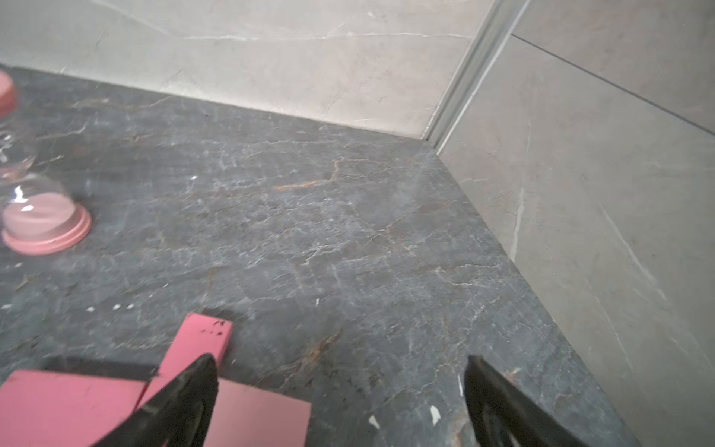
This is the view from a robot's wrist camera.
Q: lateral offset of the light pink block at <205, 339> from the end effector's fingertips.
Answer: It's 87 mm to the left.
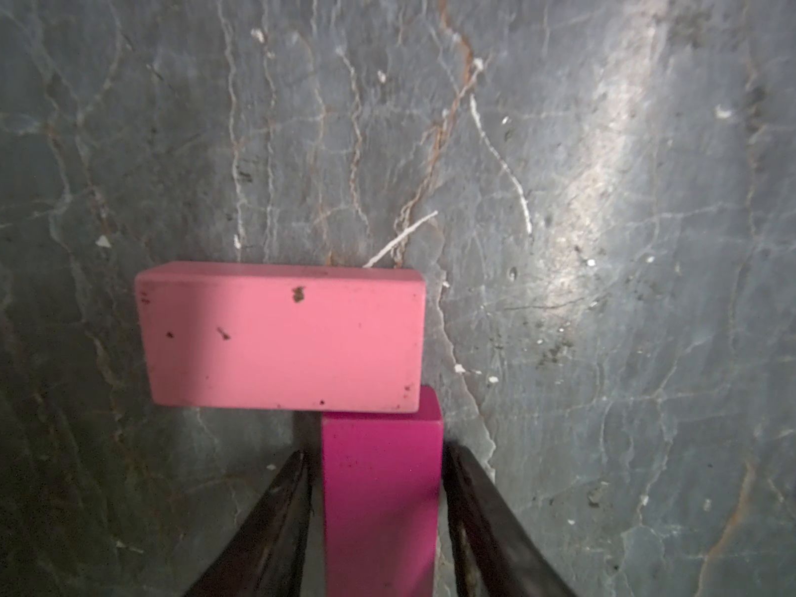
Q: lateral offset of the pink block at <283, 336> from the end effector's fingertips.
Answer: It's 20 mm to the left.
